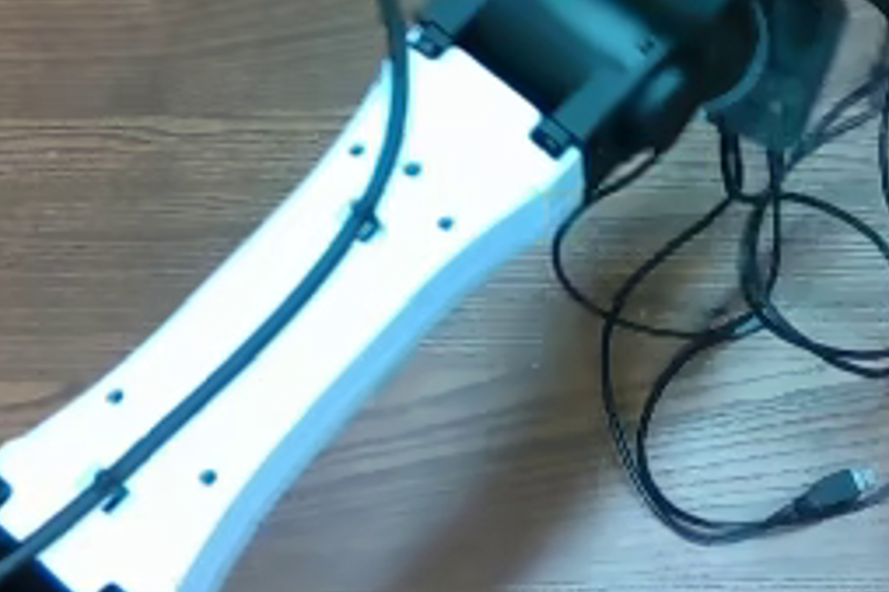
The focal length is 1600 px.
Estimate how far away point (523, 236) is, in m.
0.471
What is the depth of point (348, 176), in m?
0.443
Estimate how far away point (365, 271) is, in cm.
43.3
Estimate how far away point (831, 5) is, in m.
0.622
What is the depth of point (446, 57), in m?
0.455
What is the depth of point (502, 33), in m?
0.458
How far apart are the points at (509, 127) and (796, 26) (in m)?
0.210
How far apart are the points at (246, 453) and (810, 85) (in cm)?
29.2
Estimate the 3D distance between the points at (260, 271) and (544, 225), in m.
0.087
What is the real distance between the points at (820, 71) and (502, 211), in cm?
21.8
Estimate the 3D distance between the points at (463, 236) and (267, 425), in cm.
7.3
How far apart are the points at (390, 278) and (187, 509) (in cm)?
7.9
